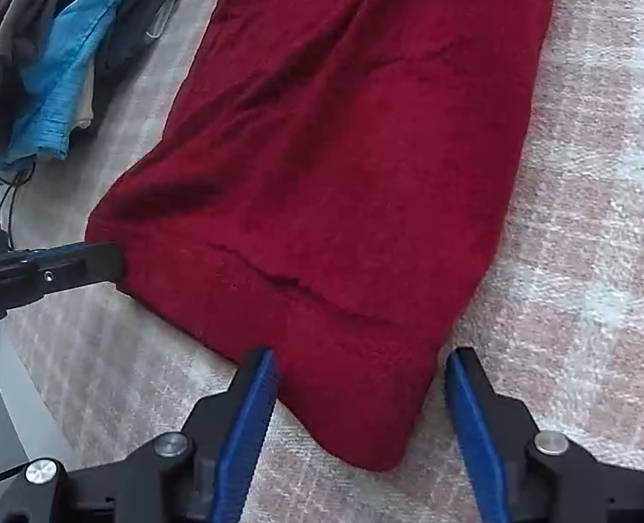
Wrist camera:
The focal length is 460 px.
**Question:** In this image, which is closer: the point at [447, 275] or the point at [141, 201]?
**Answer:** The point at [447, 275].

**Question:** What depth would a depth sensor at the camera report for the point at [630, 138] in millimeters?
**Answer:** Roughly 102 millimetres.

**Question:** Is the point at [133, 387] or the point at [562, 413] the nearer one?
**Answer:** The point at [562, 413].

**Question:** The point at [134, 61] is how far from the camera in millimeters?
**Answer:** Roughly 334 millimetres.

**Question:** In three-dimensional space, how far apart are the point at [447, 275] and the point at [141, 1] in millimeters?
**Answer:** Roughly 335 millimetres.

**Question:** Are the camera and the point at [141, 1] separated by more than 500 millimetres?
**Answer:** Nope.

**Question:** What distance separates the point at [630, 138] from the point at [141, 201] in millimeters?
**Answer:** Roughly 199 millimetres.

